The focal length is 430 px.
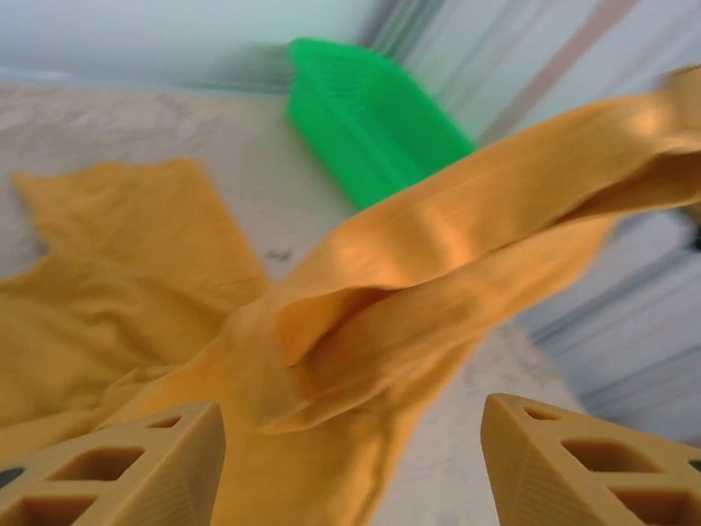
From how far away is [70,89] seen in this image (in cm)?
46.5

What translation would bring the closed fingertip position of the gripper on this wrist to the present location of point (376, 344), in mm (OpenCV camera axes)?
(10, -5, 56)

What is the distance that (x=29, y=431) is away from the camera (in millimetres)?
250

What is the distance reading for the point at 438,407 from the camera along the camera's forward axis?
46.6 centimetres

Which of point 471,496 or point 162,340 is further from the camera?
point 471,496

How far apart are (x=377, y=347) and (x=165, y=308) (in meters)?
0.270

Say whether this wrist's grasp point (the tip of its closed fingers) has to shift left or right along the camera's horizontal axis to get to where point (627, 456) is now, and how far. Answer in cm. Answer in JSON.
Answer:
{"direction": "right", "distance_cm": 4.5}

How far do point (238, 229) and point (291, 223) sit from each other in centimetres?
7.8

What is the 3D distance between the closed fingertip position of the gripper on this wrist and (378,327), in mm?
57

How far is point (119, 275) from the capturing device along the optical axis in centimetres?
35.6

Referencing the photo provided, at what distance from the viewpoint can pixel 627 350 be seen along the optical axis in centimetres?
60.9

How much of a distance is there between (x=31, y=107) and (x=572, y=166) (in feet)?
1.661

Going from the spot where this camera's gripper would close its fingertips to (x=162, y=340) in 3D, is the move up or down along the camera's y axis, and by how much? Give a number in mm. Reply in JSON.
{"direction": "down", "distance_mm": 30}

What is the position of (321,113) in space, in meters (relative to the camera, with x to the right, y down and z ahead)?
(-0.033, -0.197, 0.574)

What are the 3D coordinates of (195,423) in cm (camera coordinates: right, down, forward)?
(-2.8, 3.0, 7.9)

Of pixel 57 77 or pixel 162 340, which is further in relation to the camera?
pixel 57 77

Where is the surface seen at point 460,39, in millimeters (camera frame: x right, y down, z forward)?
(184, -353, 680)

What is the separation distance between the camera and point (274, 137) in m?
0.604

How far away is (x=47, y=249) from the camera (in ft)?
1.145

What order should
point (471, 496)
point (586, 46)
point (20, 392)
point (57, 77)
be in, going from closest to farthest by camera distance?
1. point (20, 392)
2. point (471, 496)
3. point (57, 77)
4. point (586, 46)

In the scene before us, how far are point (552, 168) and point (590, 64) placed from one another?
0.580 meters

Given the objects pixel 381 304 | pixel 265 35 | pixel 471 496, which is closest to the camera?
pixel 381 304

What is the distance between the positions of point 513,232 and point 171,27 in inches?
24.63

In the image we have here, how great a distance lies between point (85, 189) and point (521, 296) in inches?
15.71

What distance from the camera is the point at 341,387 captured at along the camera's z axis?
161mm

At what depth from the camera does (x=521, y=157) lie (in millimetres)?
122

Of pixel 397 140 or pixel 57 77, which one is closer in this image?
pixel 57 77
